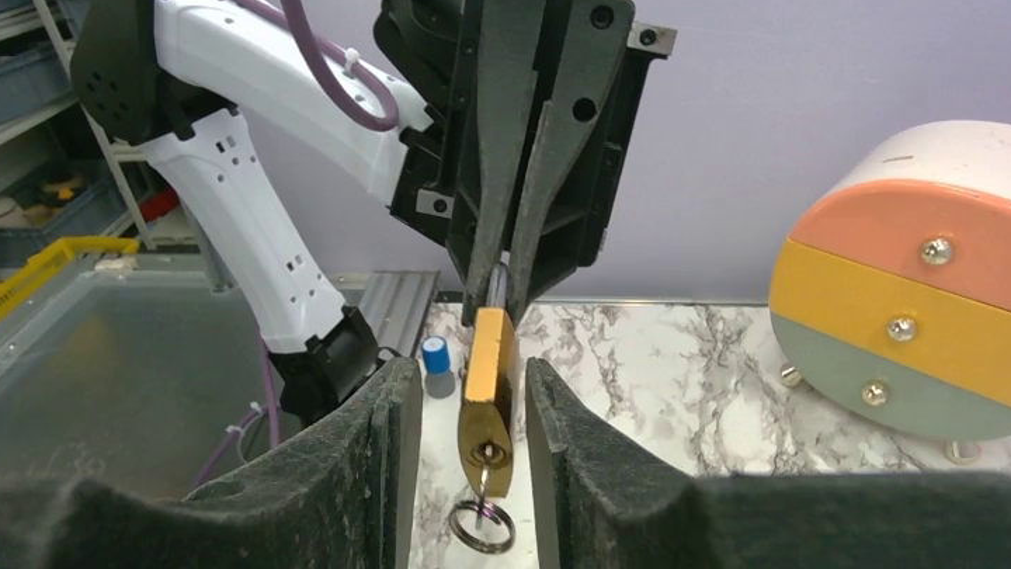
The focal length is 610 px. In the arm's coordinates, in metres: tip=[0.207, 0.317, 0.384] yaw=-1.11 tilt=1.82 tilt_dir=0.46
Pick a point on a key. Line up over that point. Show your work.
Key: pixel (482, 461)
Going straight down, the gripper lands at: (472, 369)
Gap right in the picture ≈ 0.002 m
Gap up in the picture ≈ -0.018 m
Picture right, in the arm's axes = (cos(yaw), sin(yaw)) = (cos(-1.11), sin(-1.11)) = (0.445, -0.896)
Picture up, in the arm's axes = (-sin(yaw), cos(yaw)) = (0.896, 0.445)
Move = gap right · picture right + gap up · picture up = 0.002 · (0.445, -0.896) + (-0.018) · (0.896, 0.445) = (-0.015, -0.010) m
New position = tip + move = (0.207, 0.317) + (-0.015, -0.010) = (0.192, 0.307) m
Length of the move = √((-0.015)² + (-0.010)²) = 0.018 m
Lined up to begin with (within 0.02 m)? 0.018 < 0.02, so yes
